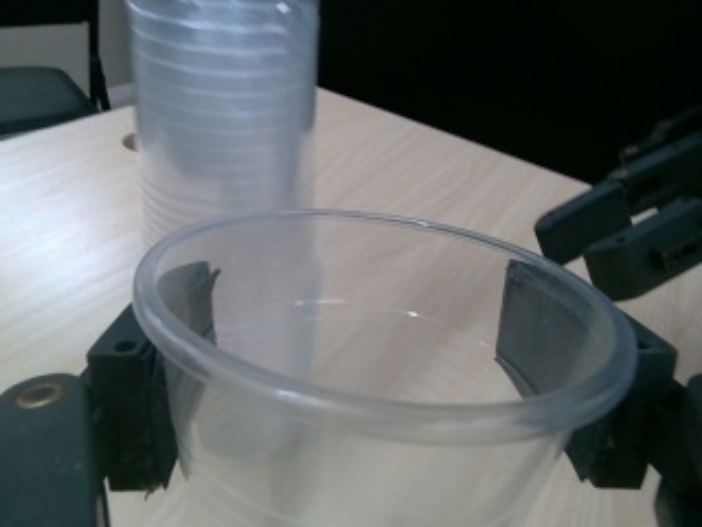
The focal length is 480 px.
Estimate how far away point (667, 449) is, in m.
0.07
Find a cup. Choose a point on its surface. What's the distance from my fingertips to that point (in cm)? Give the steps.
Where the fingertips would meet: at (352, 295), depth ~ 11.4 cm
Cup: at (391, 380), depth ~ 15.5 cm
Ahead = object depth - fingertip depth = 15.5 - 11.4 = 4.1 cm
Right of the fingertips ~ 1.6 cm
Down from the fingertips ~ 3.1 cm
Distance = sqrt(ahead**2 + right**2 + down**2) = sqrt(4.1**2 + 1.6**2 + 3.1**2) = 5.4 cm
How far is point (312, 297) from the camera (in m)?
0.15
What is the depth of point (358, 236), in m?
0.14
